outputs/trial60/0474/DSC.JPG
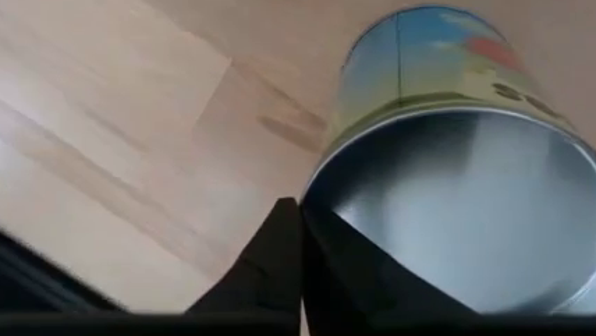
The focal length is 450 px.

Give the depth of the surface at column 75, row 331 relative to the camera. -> 3.4 cm
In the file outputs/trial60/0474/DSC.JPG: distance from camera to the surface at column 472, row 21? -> 15.3 cm
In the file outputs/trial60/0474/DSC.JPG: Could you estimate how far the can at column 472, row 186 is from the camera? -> 10.8 cm
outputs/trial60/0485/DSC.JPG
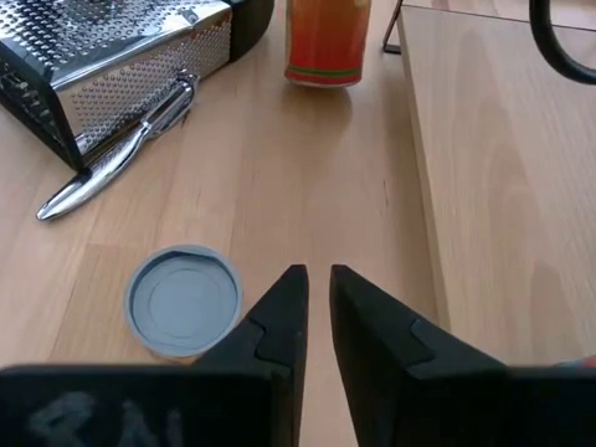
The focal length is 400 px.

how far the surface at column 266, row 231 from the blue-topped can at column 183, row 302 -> 8.4 cm
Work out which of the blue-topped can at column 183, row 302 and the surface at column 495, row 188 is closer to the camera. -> the blue-topped can at column 183, row 302
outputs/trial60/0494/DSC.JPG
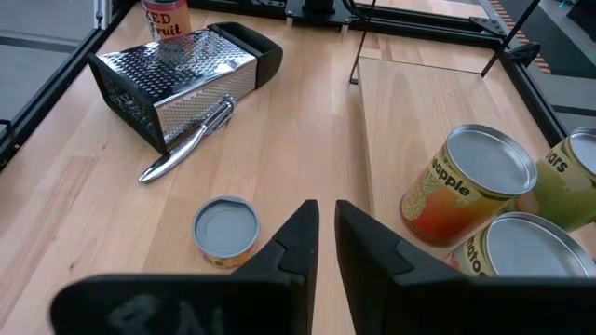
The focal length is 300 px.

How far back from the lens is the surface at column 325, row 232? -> 33.6 cm
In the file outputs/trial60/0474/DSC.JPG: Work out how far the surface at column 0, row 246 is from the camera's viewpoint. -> 26.8 cm
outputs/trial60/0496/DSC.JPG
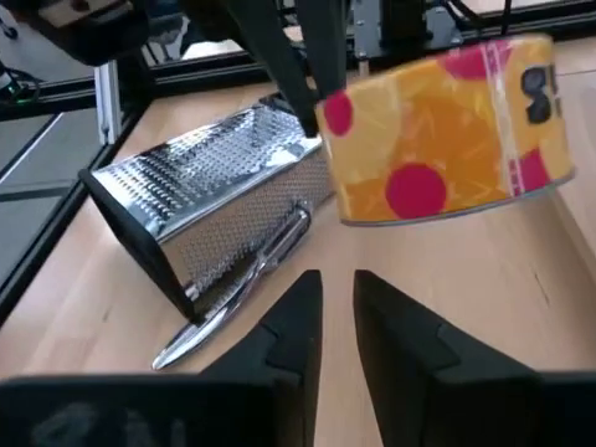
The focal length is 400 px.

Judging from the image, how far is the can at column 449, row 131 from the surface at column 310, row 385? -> 5.7 cm
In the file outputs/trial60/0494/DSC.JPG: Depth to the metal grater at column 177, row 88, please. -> 34.4 cm
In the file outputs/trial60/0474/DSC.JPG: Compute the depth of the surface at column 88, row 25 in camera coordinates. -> 19.0 cm
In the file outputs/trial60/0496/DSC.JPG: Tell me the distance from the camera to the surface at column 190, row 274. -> 27.3 cm
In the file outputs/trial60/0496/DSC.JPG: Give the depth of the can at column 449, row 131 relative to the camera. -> 8.4 cm
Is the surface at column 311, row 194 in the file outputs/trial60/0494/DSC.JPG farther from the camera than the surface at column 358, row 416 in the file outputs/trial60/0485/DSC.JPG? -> yes
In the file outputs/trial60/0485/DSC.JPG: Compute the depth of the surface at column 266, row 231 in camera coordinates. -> 28.7 cm
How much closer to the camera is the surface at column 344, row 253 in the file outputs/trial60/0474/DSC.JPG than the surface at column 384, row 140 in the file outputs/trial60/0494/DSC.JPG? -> 28.7 cm
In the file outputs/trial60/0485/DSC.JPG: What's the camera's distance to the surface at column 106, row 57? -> 25.9 cm
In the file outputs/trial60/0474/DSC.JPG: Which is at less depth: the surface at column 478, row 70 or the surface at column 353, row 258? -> the surface at column 353, row 258
